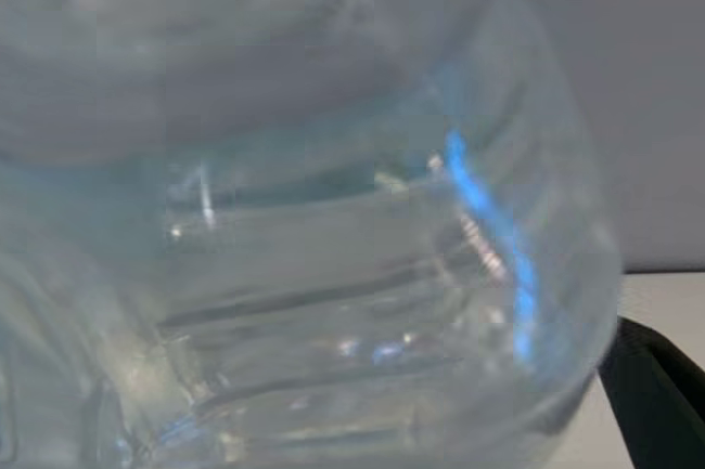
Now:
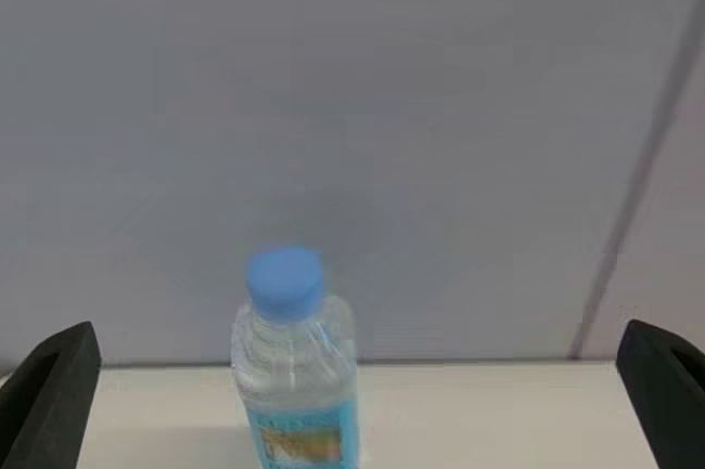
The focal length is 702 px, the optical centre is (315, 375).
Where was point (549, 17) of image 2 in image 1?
out of view
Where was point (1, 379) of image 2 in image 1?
out of view
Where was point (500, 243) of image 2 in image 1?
out of view
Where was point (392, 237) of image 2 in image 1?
out of view
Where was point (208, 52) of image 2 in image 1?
out of view
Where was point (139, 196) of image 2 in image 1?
out of view
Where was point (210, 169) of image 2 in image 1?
out of view
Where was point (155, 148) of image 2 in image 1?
out of view
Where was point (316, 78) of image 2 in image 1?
out of view
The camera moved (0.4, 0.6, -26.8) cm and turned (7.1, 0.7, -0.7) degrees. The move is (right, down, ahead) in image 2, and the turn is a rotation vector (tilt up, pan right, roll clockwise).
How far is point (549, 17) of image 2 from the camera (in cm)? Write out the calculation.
Same point in image 1: out of view, so can't triangulate
Depth by eye ~ 28.6 cm
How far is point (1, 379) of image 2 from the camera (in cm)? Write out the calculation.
Same point in image 1: out of view, so can't triangulate
Depth by eye ~ 50.7 cm
